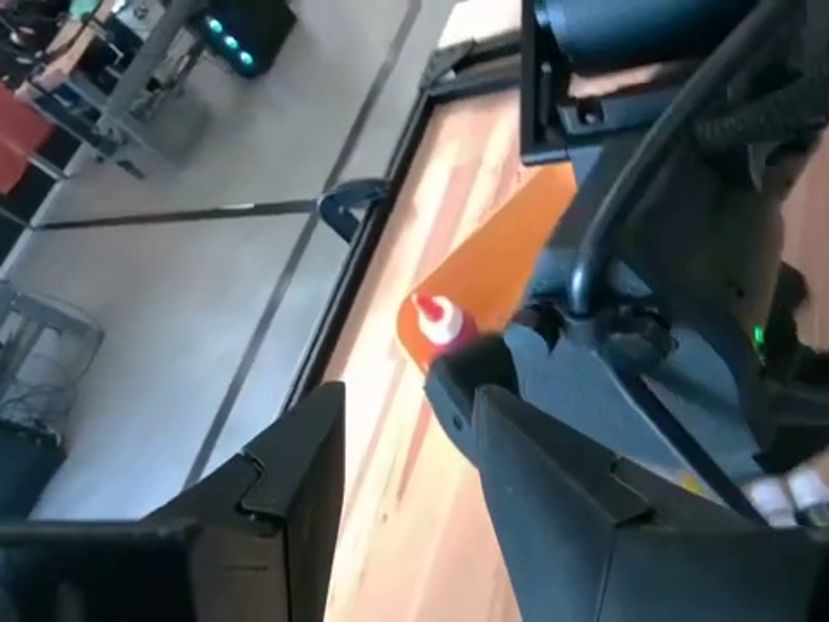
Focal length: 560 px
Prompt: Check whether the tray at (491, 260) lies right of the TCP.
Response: yes

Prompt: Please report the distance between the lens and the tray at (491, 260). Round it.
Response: about 43cm

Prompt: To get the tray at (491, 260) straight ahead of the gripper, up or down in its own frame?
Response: down

